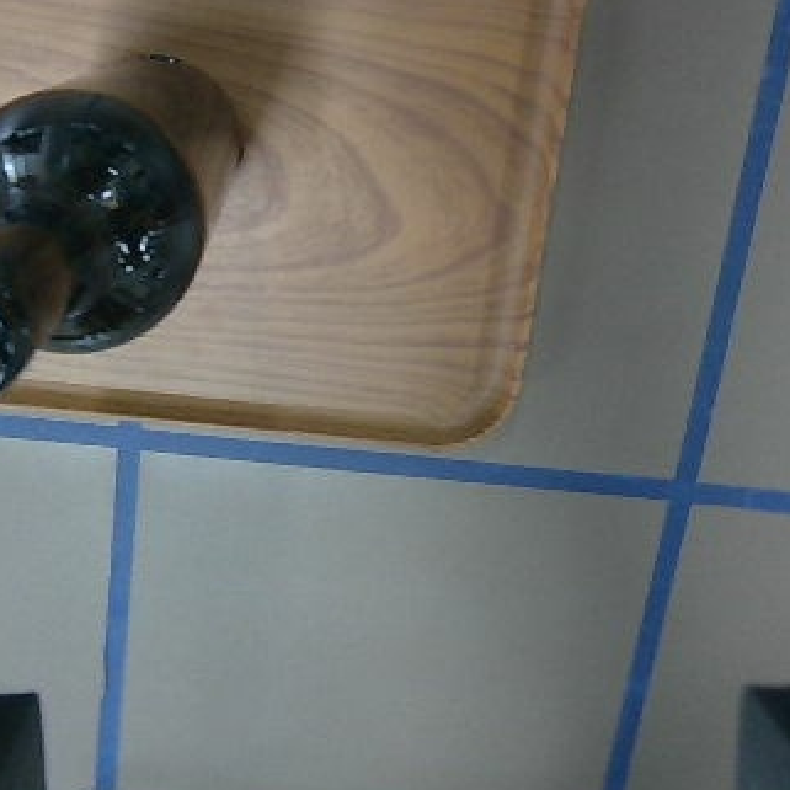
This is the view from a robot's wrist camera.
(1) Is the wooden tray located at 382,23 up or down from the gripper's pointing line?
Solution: The gripper should go up.
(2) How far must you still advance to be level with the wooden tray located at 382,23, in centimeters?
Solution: 29.6 centimeters more.
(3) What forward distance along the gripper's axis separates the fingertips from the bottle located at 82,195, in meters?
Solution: 0.132 meters ahead.
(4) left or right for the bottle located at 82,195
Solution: Should be left.
